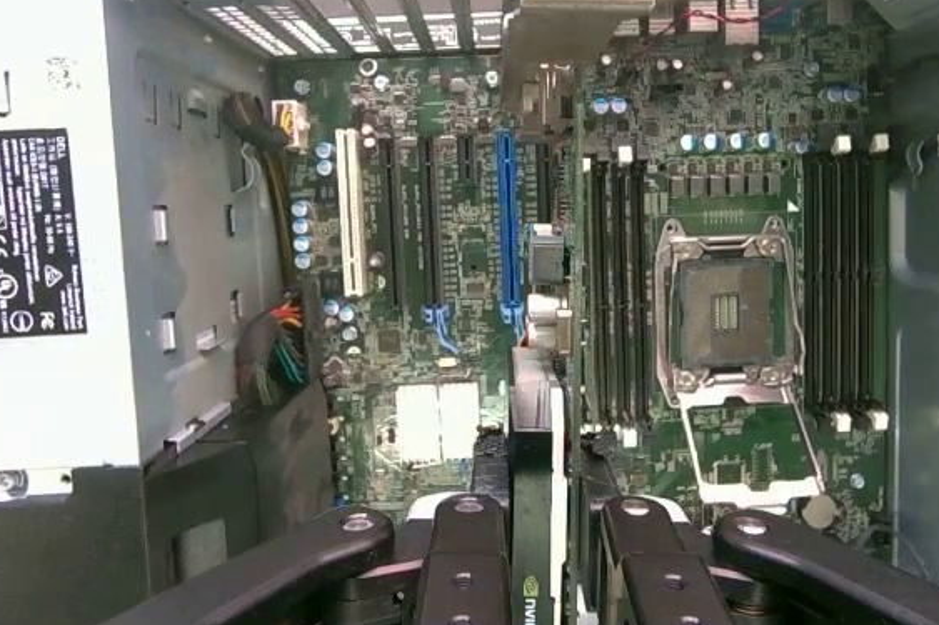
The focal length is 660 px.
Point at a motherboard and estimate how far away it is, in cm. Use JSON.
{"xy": [704, 177], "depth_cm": 35.1}
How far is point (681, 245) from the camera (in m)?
0.35
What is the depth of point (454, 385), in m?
0.35
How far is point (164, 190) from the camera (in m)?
0.23
